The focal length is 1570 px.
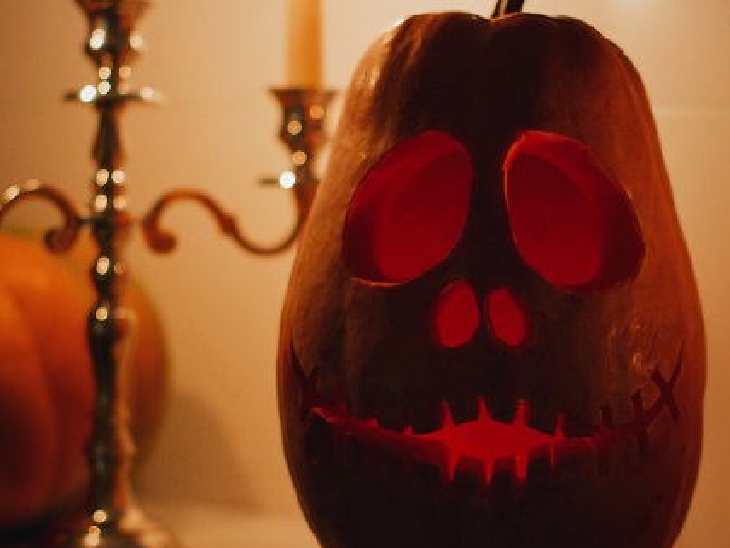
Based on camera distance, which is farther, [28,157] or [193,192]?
[28,157]

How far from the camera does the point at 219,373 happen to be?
125 cm

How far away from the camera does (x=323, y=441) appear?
770 mm

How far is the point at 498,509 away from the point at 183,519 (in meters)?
0.50

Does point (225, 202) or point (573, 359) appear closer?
point (573, 359)

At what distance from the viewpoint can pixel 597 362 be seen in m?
0.73

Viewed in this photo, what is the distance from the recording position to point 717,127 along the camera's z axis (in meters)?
1.01

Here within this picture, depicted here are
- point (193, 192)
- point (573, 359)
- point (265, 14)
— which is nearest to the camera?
point (573, 359)

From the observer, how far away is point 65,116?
51.8 inches

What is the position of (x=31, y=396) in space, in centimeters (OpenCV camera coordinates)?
(-22, 8, 105)

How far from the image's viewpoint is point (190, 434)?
1268 millimetres

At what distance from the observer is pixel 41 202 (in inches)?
51.8

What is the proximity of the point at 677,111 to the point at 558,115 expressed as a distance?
0.95ft

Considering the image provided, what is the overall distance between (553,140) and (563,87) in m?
0.03

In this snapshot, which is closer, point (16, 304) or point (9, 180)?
point (16, 304)

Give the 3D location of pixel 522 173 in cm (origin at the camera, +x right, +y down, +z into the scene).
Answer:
(8, -5, 82)

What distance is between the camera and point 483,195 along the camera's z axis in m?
0.75

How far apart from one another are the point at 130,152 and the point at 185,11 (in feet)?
0.41

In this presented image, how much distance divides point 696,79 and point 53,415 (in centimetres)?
48

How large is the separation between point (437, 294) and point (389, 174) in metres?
0.09

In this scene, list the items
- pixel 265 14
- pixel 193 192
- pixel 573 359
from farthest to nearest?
pixel 265 14
pixel 193 192
pixel 573 359

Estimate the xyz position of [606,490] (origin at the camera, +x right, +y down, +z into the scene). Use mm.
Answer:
(113, 101, 738)

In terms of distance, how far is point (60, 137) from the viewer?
4.34 ft
